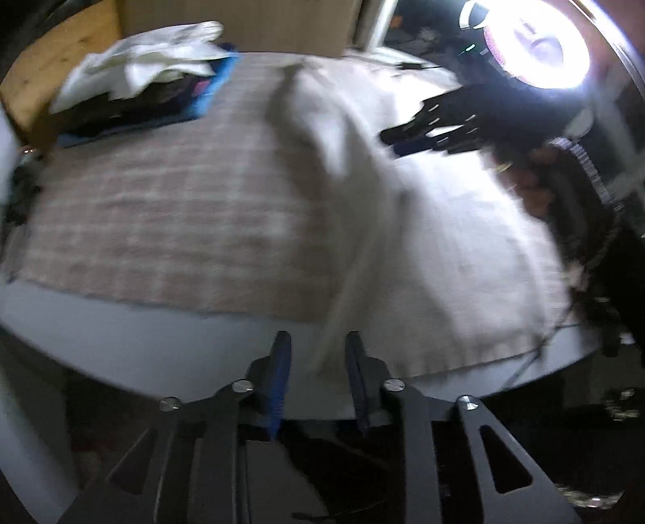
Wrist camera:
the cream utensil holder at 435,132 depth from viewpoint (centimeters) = Not in frame.
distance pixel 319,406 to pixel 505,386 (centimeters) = 20
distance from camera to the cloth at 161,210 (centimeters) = 19
